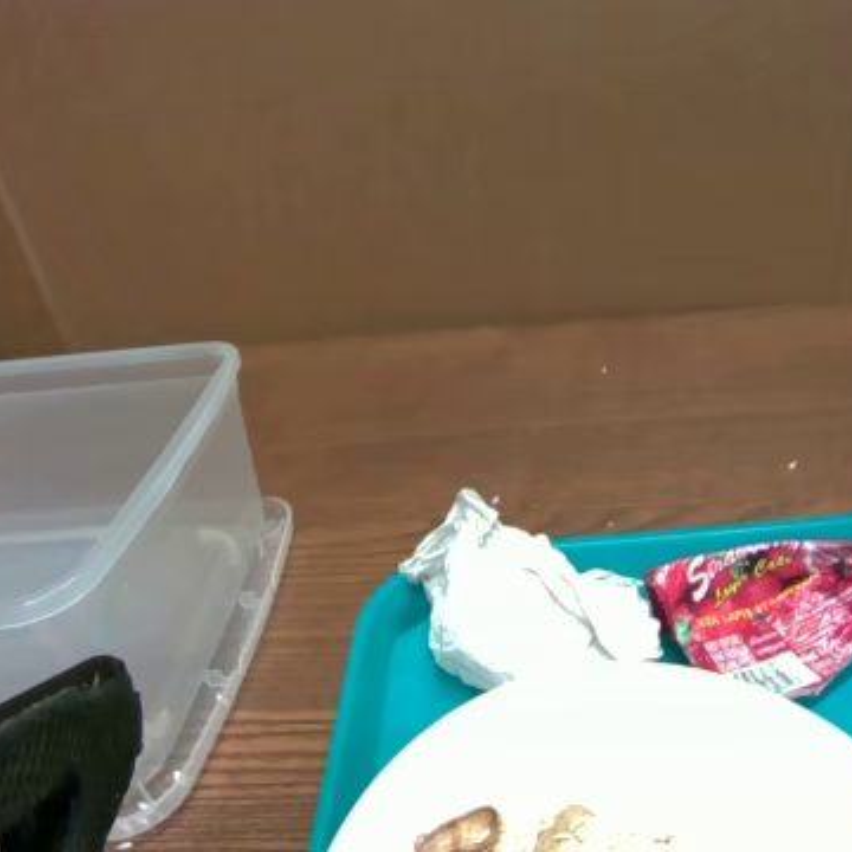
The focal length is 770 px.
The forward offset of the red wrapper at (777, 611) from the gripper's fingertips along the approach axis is 17.0 centimeters.
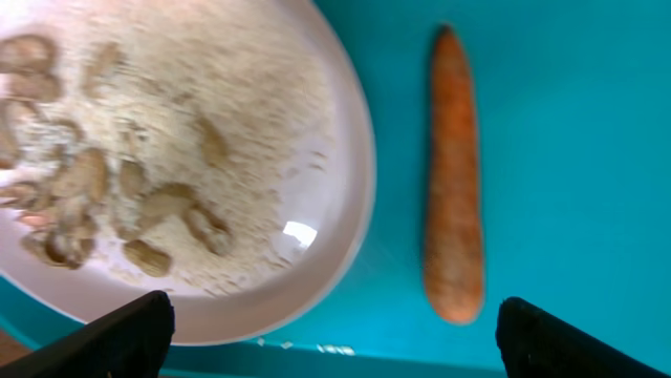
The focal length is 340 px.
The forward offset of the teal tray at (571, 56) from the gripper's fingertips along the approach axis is 7.8 centimeters.
